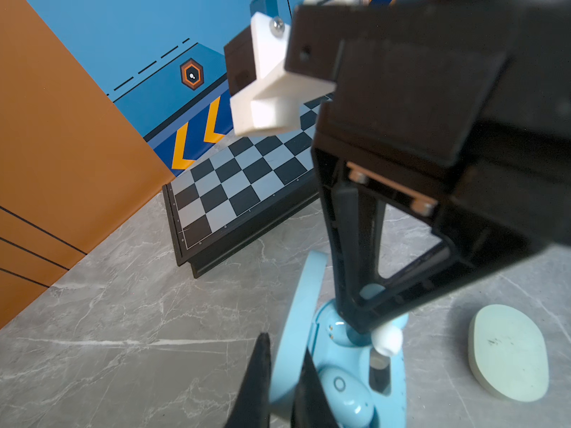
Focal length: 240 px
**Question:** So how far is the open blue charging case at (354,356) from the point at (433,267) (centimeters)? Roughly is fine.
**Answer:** 5 cm.

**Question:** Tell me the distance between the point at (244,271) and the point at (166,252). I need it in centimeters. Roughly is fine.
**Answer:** 14 cm.

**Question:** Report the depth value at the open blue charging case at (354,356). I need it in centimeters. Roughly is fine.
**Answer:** 10 cm.

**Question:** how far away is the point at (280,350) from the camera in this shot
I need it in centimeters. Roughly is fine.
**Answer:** 7 cm.

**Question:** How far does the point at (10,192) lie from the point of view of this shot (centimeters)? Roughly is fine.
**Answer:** 33 cm.

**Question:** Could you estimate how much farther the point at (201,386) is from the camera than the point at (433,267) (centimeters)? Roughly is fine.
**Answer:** 17 cm.

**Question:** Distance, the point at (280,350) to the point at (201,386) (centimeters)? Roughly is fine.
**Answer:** 23 cm.

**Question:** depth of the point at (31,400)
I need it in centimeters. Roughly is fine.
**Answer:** 28 cm.

